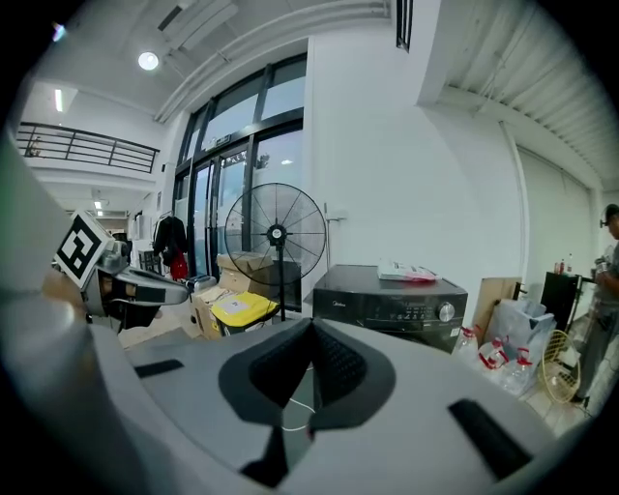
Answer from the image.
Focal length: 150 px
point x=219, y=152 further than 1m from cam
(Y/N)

Y

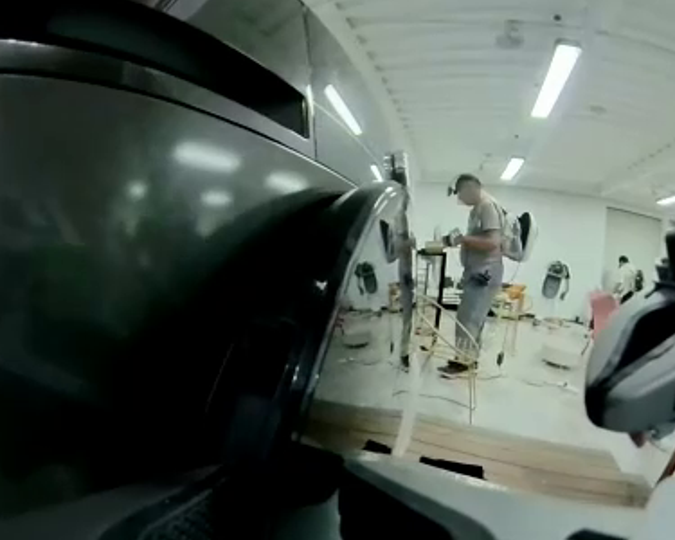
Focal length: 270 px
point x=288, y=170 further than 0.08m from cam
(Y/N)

Y

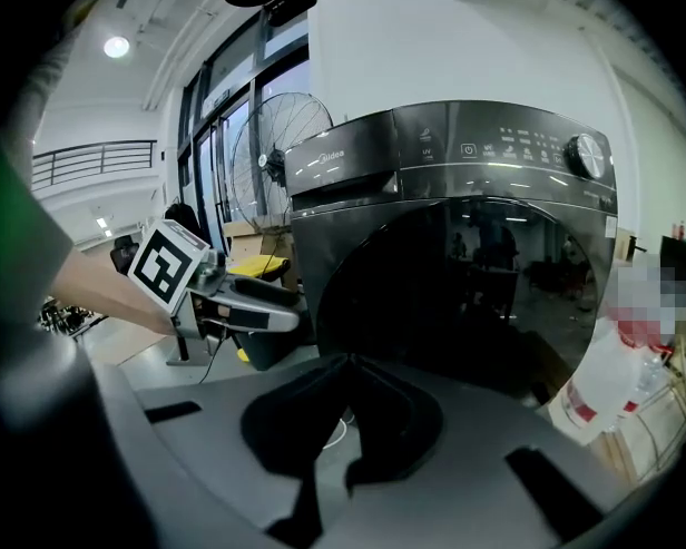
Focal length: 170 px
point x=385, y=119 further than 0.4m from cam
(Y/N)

N

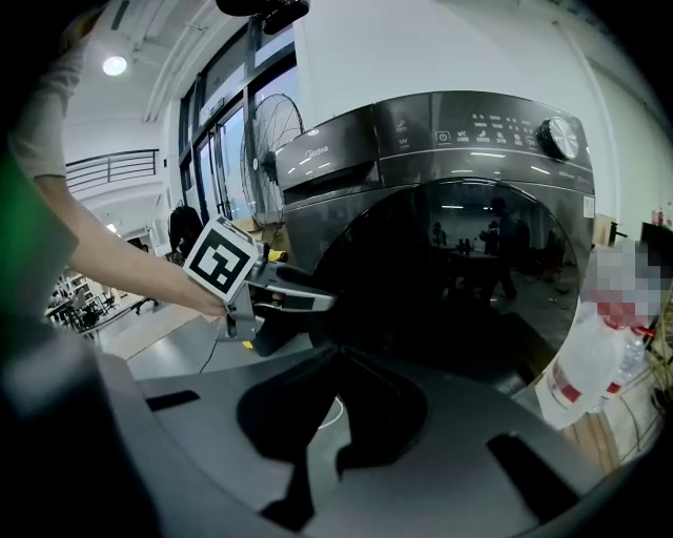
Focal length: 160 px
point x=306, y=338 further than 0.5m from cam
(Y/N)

Y

